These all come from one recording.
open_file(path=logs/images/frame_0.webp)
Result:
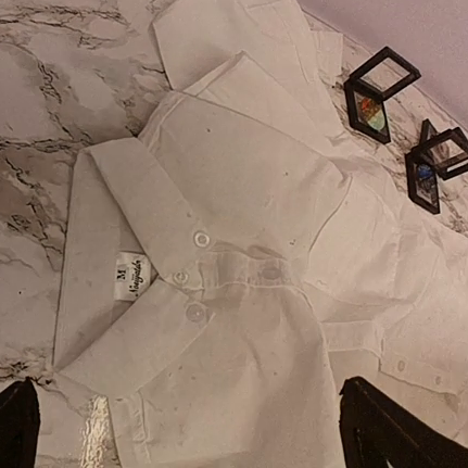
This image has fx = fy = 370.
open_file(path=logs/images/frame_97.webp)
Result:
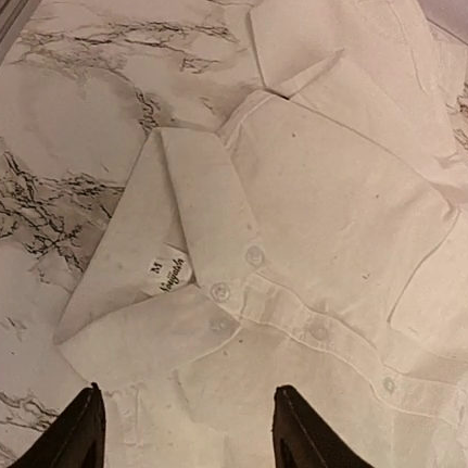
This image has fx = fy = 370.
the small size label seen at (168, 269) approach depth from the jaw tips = 0.13 m
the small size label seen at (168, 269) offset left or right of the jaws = 0.01 m to the left
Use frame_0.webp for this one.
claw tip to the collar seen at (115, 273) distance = 0.16 m
